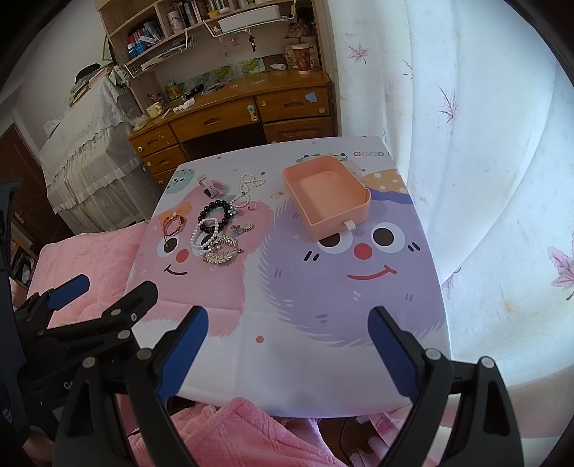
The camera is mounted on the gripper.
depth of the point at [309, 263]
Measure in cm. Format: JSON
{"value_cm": 37.4}

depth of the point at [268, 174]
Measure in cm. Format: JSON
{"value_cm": 52.6}

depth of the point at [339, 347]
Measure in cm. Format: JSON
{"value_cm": 29.1}

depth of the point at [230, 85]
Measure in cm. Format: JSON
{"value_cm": 96.9}

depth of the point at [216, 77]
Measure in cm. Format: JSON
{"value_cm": 110.3}

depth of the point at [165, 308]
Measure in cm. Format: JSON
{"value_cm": 37.6}

